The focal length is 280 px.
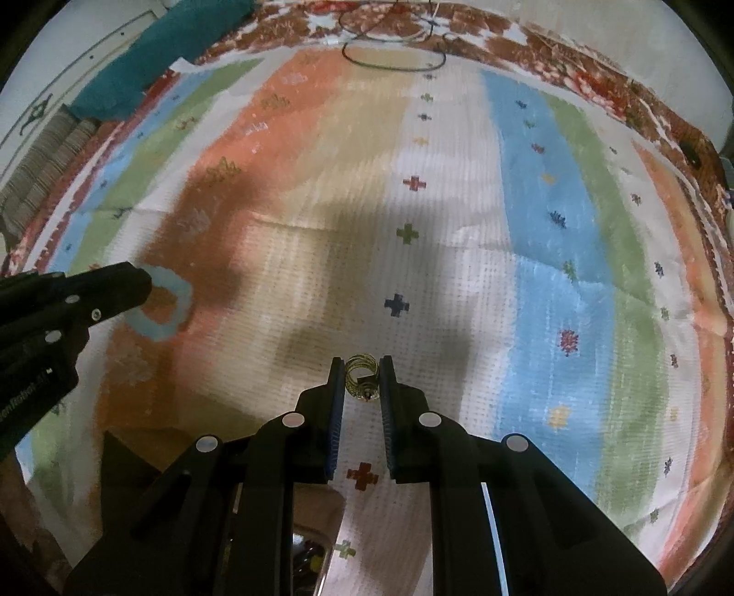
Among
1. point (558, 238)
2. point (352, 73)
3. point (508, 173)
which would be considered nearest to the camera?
point (558, 238)

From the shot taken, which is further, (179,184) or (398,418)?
(179,184)

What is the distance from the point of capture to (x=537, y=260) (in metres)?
0.193

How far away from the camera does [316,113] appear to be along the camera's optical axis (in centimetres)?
26.7

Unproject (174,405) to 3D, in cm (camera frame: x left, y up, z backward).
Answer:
(14.0, -7.7, -16.0)

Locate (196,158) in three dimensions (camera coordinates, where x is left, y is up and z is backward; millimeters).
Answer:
(191, 160, -246)

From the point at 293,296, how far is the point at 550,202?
0.248 meters

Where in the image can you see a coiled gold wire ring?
[361, 372]

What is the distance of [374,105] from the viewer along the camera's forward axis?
27.1 centimetres

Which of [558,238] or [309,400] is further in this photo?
[558,238]

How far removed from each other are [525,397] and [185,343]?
24.3 centimetres

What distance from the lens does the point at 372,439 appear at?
15.7 centimetres

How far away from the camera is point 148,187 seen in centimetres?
23.8

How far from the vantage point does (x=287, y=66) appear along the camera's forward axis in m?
0.321

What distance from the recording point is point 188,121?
28.5cm

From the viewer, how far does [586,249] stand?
199 millimetres

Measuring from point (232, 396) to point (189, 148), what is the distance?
0.962 ft

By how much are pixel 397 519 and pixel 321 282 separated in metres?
0.167
